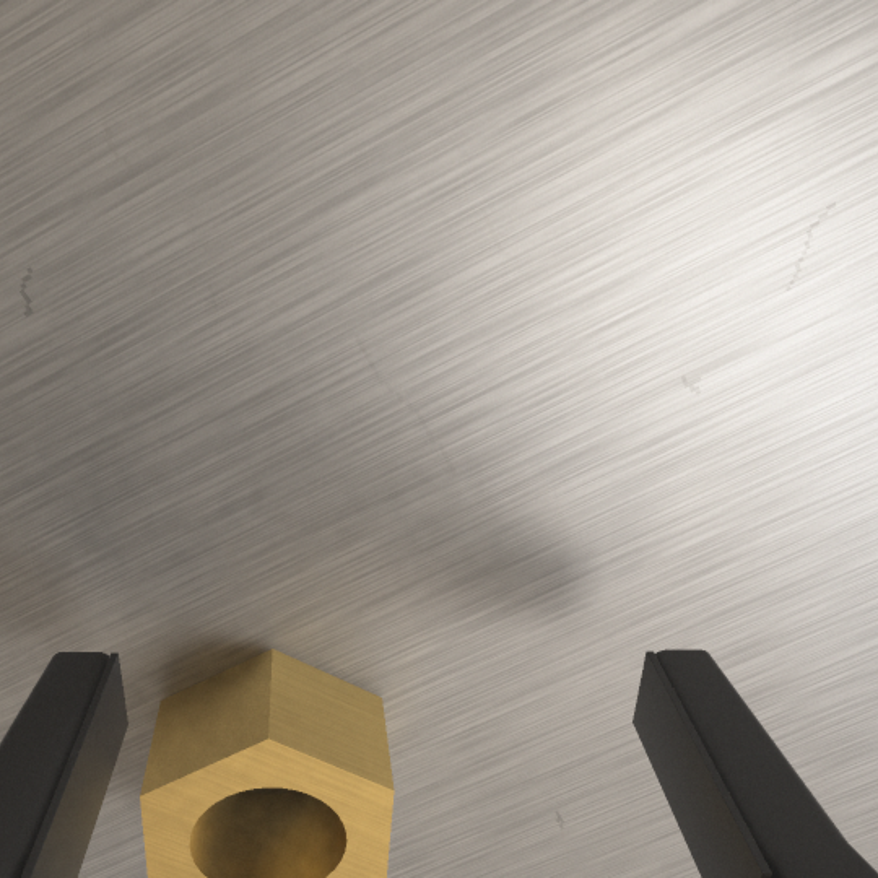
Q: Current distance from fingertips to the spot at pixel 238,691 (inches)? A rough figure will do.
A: 1 inch
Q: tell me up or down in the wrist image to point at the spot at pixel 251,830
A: down
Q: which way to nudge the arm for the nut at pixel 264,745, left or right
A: left
